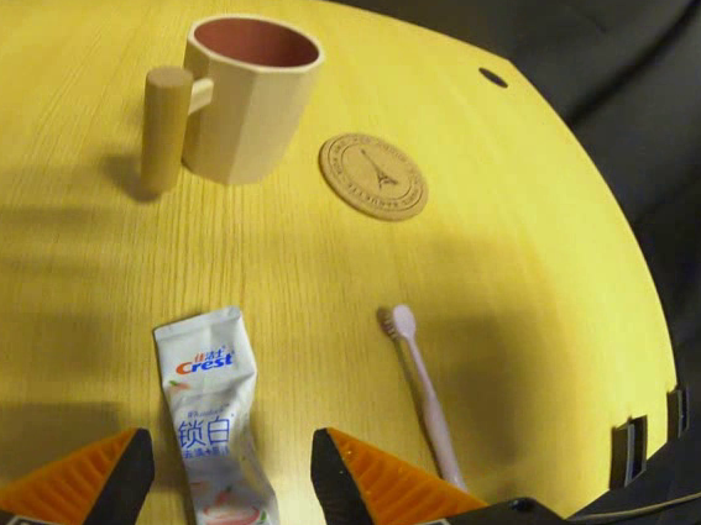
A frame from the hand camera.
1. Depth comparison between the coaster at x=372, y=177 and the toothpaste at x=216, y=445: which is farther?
the coaster
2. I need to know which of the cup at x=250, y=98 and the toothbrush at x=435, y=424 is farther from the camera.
the toothbrush
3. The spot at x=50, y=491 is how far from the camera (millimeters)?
~68 millimeters
